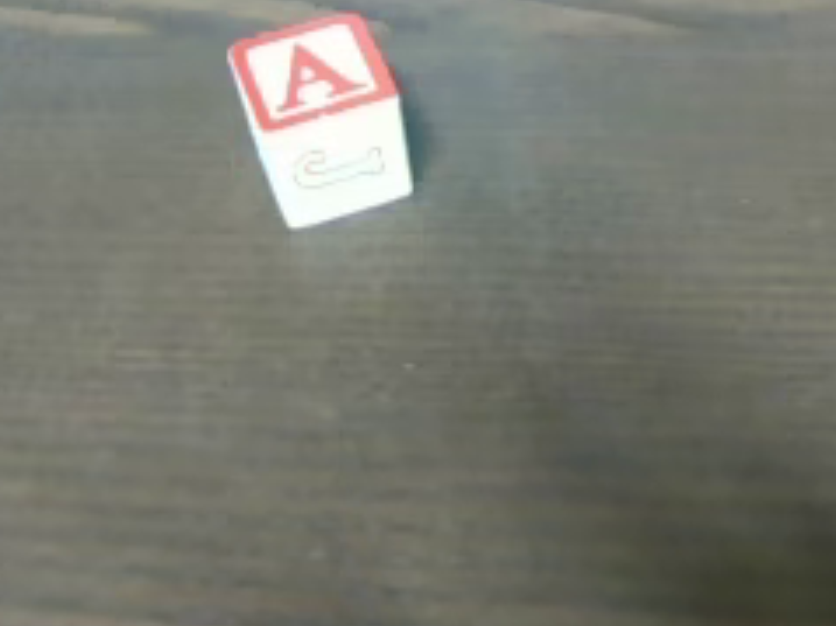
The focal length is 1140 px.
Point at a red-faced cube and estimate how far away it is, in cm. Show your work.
Location: (320, 92)
Opposite edges: (298, 24), (354, 212)
Apparent size = sqrt((354 - 298)^2 + (212 - 24)^2) = 196 px
Actual size ≈ 4.2 cm
Distance from the camera = focal length * actual size / apparent size = 1140 * 4.2 / 196 = 24.4 cm
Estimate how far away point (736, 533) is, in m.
0.21
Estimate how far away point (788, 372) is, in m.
0.23
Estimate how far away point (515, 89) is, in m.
0.28
